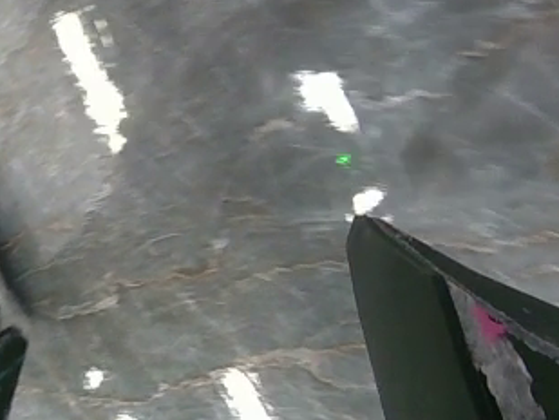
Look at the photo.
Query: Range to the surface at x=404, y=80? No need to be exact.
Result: I'd say 16 centimetres.
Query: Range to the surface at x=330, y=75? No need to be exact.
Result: I'd say 16 centimetres.
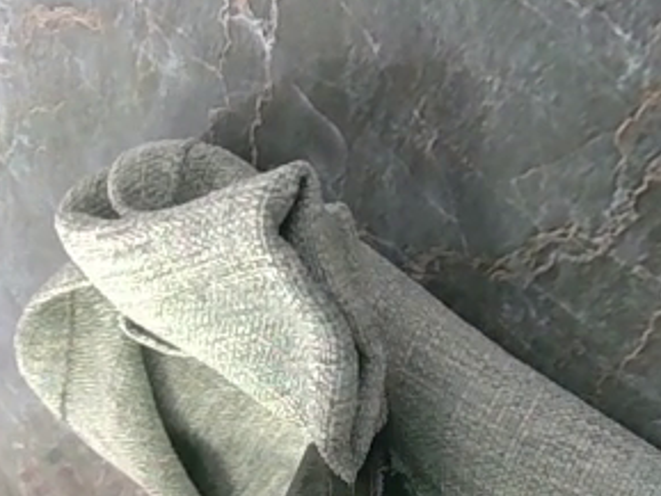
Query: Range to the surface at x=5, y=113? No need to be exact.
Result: I'd say 22 centimetres.
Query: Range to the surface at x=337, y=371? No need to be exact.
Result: I'd say 14 centimetres.
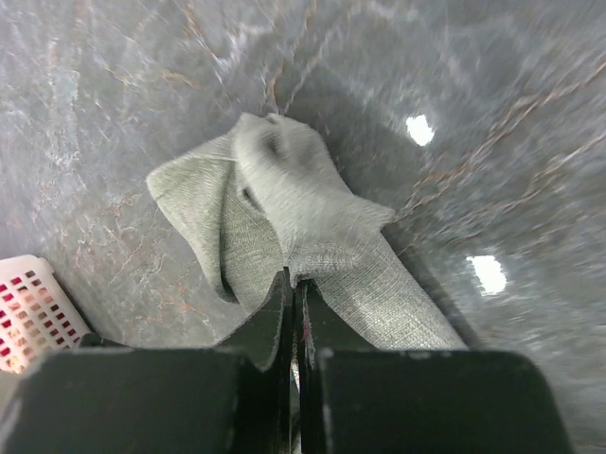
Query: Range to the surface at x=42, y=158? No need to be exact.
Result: I'd say 29 centimetres.
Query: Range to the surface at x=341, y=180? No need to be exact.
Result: I'd say 14 centimetres.
